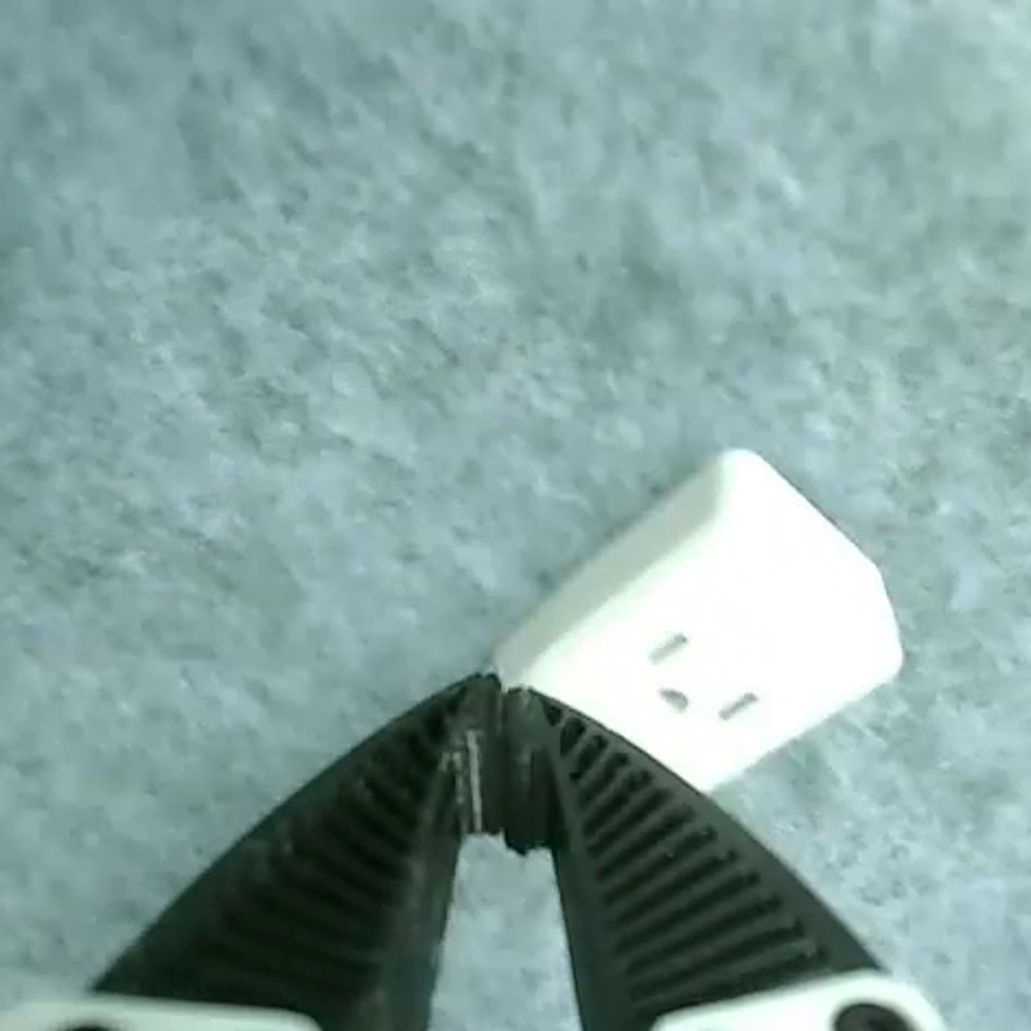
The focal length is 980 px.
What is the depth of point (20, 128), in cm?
11.0
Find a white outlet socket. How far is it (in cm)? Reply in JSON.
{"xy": [719, 611], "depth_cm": 12.3}
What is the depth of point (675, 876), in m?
0.093
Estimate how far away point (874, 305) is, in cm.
11.9
